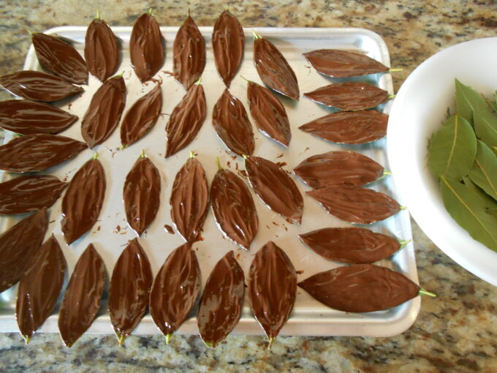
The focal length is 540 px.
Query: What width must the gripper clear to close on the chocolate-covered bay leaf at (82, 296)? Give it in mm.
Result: The chocolate-covered bay leaf at (82, 296): about 25 millimeters.
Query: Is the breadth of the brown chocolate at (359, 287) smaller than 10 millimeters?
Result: nope
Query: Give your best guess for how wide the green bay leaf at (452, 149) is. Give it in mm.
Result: My estimate is 32 millimeters.
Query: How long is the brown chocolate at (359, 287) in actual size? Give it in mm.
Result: close to 86 millimeters
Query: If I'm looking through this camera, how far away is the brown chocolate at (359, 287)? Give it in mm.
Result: Roughly 391 millimeters.
